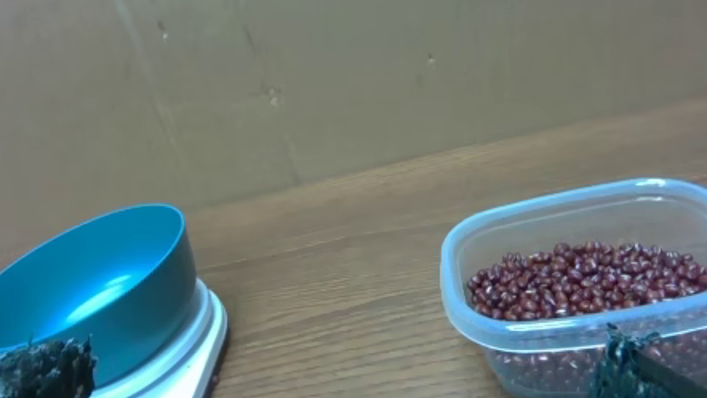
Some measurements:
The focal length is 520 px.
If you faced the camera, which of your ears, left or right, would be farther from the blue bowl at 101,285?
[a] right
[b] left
b

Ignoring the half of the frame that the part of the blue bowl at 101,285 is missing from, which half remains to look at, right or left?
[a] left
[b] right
a

